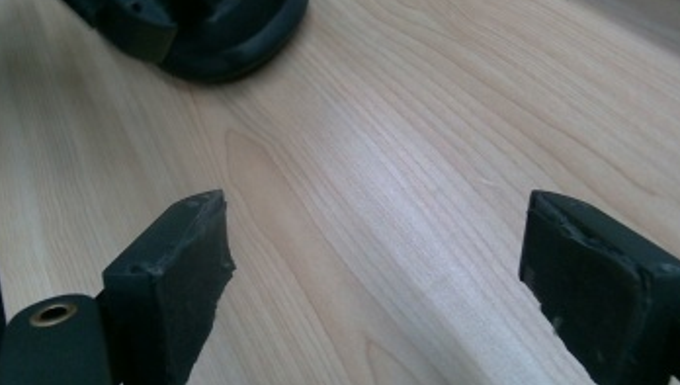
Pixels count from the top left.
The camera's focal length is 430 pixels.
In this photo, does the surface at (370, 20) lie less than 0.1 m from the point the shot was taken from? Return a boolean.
False
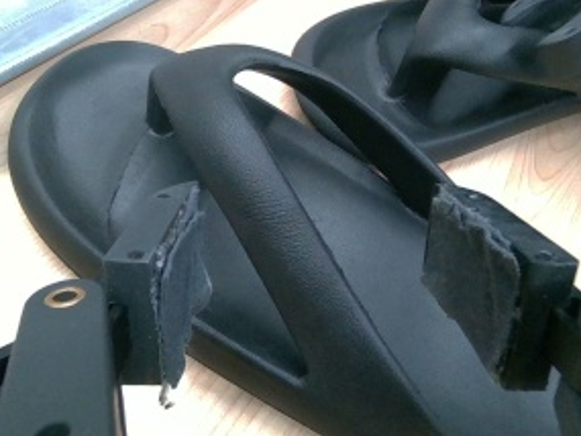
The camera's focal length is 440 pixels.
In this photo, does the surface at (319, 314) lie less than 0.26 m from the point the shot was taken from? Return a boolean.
True
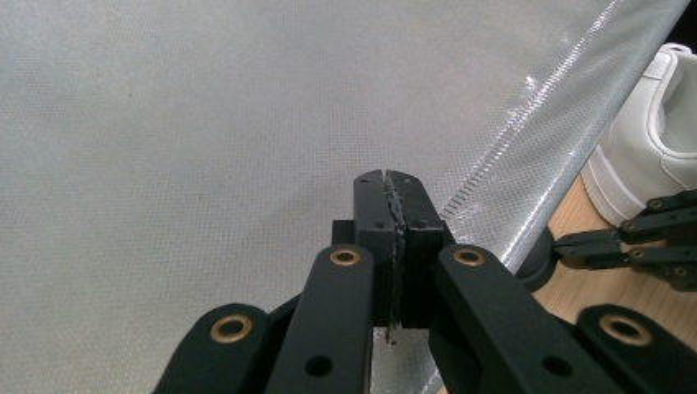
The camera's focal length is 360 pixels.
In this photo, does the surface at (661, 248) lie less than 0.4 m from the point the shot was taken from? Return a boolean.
True
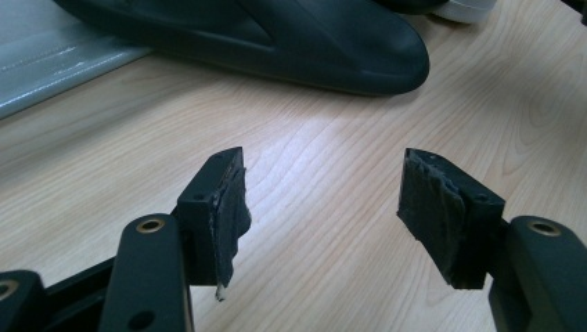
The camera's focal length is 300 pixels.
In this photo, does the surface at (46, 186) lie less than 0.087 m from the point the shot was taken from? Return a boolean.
False
